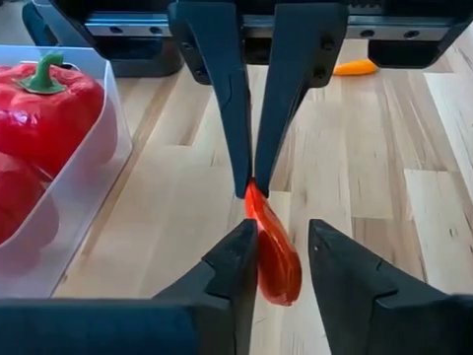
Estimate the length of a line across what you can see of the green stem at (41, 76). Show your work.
Actual span ~ 2.1 cm
Edges: (40, 60), (43, 93)
Apparent span = sqrt((43 - 40)**2 + (93 - 60)**2) = 33 px
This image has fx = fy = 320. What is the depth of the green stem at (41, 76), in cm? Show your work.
Depth = focal length * actual span / apparent span = 320 * 2.1 / 33 = 20.4 cm
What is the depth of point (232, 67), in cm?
13.1
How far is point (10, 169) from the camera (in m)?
0.16
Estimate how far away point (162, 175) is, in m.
0.26
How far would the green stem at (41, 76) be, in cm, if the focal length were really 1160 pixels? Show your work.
Depth = focal length * actual span / apparent span = 1160 * 2.1 / 33 = 73.8 cm
